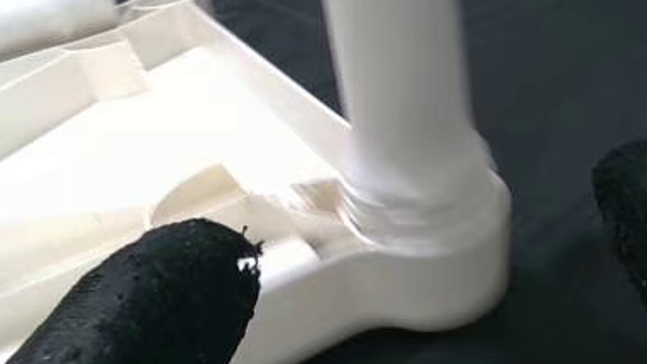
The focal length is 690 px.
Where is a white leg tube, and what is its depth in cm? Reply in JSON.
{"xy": [418, 167], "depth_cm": 19.8}
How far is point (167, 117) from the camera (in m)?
0.368
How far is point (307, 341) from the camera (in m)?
0.219
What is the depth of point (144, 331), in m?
0.072
